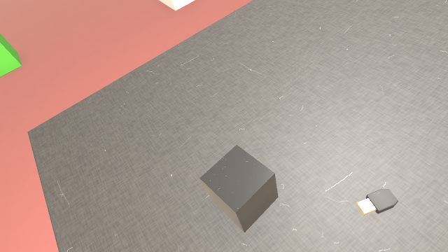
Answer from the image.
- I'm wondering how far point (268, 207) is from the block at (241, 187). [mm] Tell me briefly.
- Going straight from the block at (241, 187) to point (268, 207) covers 54 mm.
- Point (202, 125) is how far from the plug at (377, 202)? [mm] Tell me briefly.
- The plug at (377, 202) and point (202, 125) sit about 220 mm from each other.
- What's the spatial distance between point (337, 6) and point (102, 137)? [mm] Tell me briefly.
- Going straight from point (337, 6) to point (102, 137) covers 441 mm.
